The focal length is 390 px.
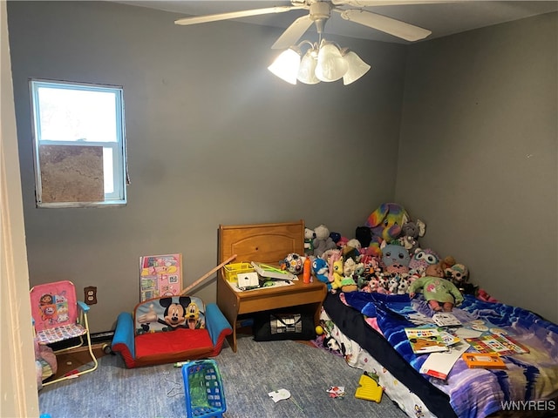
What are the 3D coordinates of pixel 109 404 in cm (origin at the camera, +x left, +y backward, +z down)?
(100, -230, 115)

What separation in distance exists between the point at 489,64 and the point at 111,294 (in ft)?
10.9

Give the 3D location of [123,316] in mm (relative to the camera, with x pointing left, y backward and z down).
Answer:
(1140, -2873, 789)

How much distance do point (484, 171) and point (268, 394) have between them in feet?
7.45

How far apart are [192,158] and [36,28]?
1.26 m

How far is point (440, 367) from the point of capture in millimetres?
2104

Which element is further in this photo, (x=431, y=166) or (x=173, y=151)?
(x=431, y=166)

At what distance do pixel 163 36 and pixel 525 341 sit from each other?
310cm

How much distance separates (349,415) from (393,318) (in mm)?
677

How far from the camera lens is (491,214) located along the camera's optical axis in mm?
2992

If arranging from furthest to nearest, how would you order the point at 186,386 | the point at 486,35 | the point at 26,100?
the point at 486,35
the point at 26,100
the point at 186,386

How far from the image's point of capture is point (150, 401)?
234 cm

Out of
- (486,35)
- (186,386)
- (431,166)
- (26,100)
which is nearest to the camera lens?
(186,386)

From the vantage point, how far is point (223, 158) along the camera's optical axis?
3.10 metres

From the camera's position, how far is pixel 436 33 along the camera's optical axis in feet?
10.5

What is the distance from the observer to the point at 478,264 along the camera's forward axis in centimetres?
312

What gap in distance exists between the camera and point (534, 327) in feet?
8.23

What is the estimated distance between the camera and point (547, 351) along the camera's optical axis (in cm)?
227

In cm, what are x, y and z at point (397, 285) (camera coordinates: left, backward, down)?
(-93, -308, 60)

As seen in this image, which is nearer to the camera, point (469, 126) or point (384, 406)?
point (384, 406)

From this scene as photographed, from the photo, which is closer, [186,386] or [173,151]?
[186,386]

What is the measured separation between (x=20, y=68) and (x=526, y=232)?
3.53m

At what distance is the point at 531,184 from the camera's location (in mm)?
2715
